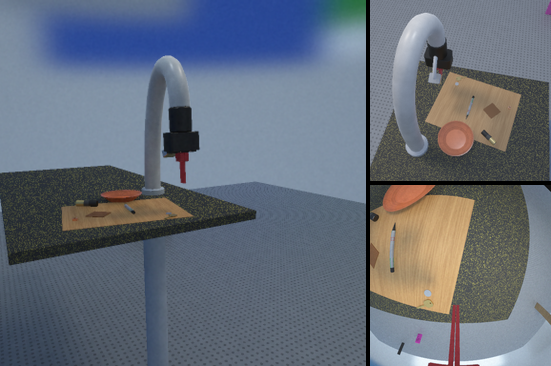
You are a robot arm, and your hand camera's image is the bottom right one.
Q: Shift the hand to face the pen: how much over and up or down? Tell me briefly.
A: Correction is 143 mm left and 92 mm up.
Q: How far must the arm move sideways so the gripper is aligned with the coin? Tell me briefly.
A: Close to 67 mm left.
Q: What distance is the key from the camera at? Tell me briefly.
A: I'd say 193 mm.
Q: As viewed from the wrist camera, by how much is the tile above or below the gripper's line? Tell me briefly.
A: Target offset 94 mm up.
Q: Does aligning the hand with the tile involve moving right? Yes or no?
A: No
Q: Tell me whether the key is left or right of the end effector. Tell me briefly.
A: Left.
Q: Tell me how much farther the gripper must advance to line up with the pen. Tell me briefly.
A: Looks like 70 mm.
